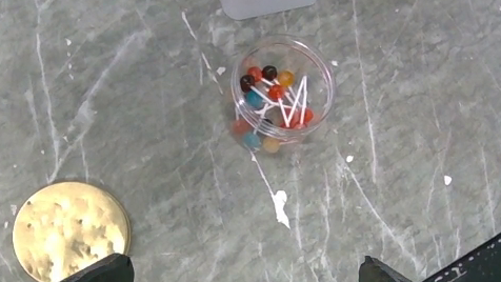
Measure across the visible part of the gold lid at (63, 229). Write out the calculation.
True size: about 8.3 cm
Opposite edges: (14, 250), (121, 205)
Size in pixels = sqrt((121 - 14)^2 + (250 - 205)^2) = 116 px
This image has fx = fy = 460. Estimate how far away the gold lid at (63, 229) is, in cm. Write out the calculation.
Depth = focal length * true size / size in pixels = 460 * 8.3 / 116 = 32.9 cm
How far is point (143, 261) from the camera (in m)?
0.364
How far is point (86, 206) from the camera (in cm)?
34.8
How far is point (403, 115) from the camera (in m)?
0.448
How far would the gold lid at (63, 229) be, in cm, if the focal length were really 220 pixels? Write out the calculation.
Depth = focal length * true size / size in pixels = 220 * 8.3 / 116 = 15.7 cm
